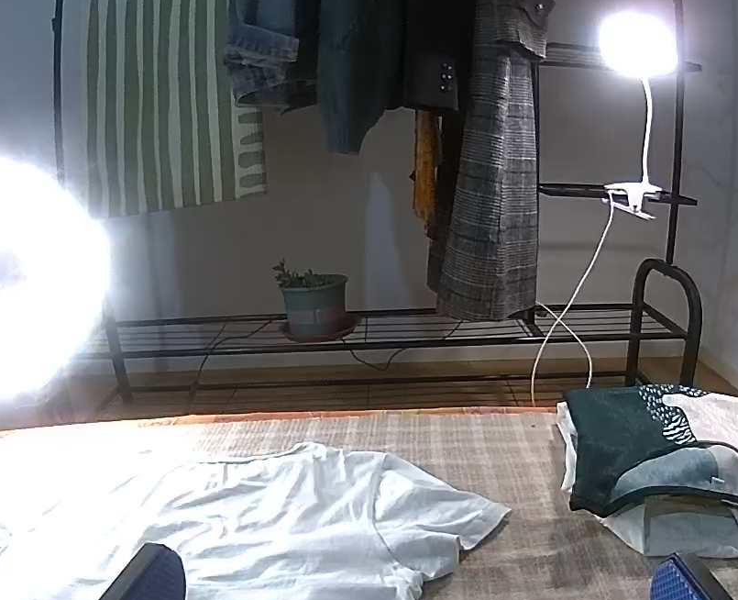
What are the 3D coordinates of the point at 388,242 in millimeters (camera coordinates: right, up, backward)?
(52, 160, -1567)

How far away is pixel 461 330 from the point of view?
1.237m

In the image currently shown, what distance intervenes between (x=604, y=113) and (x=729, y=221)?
49.5 cm

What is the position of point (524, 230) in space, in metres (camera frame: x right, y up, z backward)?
(0.288, 0.134, -1.024)

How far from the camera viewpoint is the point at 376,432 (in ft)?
2.003

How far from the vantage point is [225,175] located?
1.136 metres

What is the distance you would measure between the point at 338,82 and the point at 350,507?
670mm

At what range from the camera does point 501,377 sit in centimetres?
145.7

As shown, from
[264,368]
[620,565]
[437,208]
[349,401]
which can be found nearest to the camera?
[620,565]

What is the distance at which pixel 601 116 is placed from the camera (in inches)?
55.48

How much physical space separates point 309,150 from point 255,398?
2.218 ft

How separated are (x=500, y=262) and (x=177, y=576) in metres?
0.895

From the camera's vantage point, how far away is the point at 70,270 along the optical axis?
683 millimetres

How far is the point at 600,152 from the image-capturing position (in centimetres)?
143.7

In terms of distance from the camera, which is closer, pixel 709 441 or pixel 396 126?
pixel 709 441

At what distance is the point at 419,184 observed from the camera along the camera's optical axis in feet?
3.580

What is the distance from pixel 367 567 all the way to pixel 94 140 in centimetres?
110.3

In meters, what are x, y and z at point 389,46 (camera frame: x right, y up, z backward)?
(0.027, 0.434, -0.892)

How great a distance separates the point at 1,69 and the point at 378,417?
1.621 meters

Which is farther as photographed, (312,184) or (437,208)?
(312,184)

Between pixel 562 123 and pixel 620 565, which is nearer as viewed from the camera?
pixel 620 565

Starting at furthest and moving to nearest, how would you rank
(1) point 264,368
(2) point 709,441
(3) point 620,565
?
(1) point 264,368 > (2) point 709,441 > (3) point 620,565

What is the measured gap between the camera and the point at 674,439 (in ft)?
1.521
